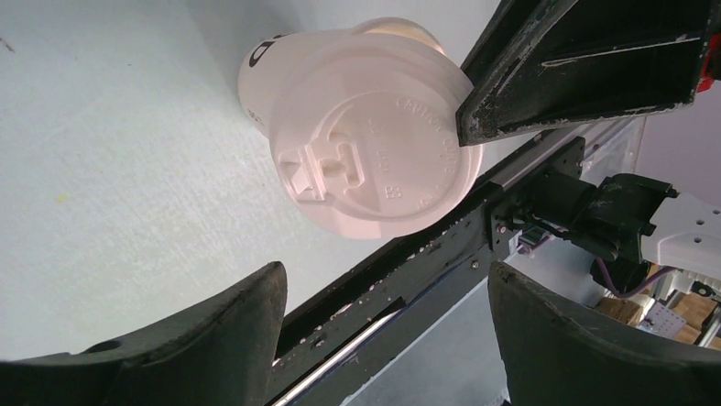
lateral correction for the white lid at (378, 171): left by 3 mm
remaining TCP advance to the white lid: 40 mm
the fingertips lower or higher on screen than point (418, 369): higher
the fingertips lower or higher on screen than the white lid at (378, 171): lower
